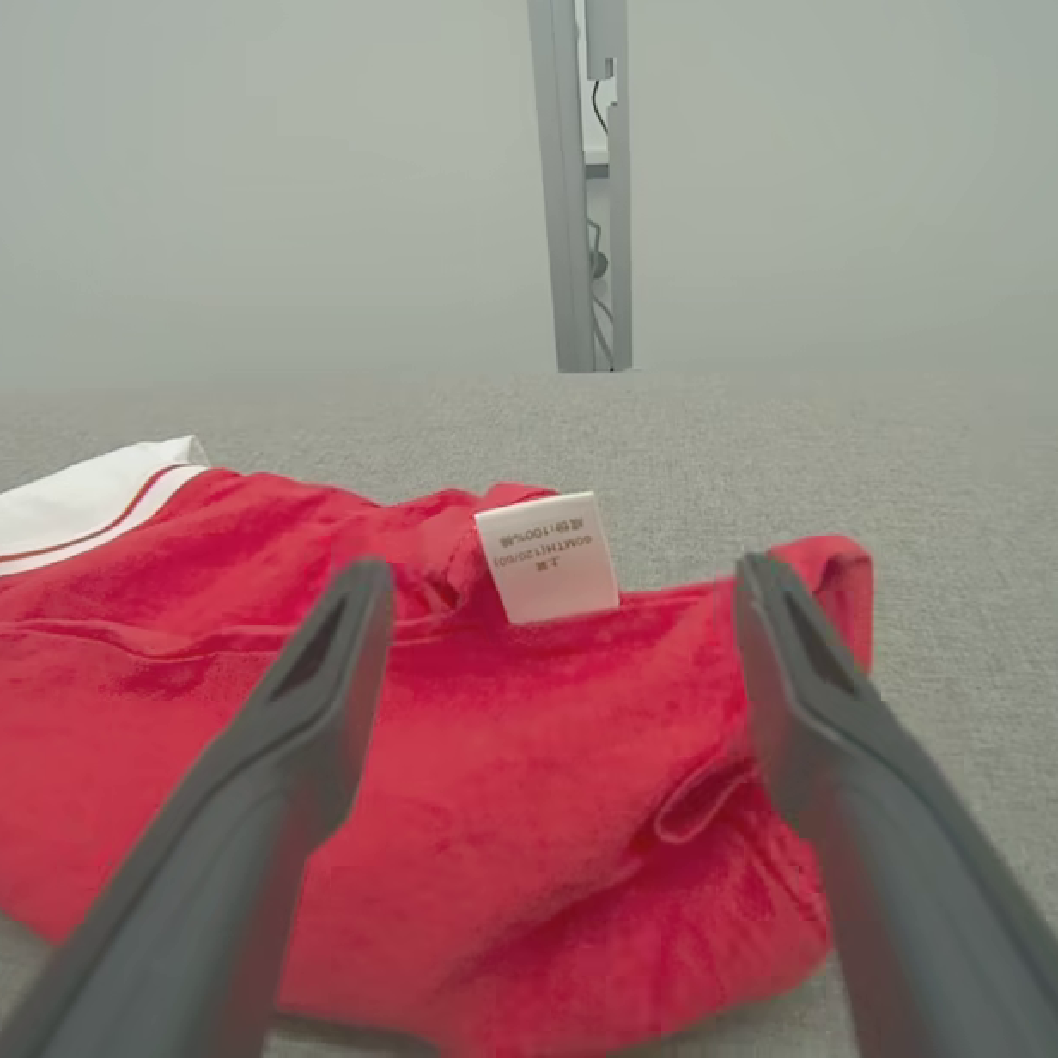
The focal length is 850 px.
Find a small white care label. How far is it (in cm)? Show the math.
Pixel: (547, 559)
Opposite edges: (490, 572), (608, 546)
Apparent size = sqrt((608 - 490)^2 + (572 - 546)^2) = 121 px
True size: about 2.5 cm
Depth = focal length * true size / apparent size = 850 * 2.5 / 121 = 17.6 cm
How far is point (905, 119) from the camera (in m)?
0.639
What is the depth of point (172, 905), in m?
0.060
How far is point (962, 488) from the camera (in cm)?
32.4
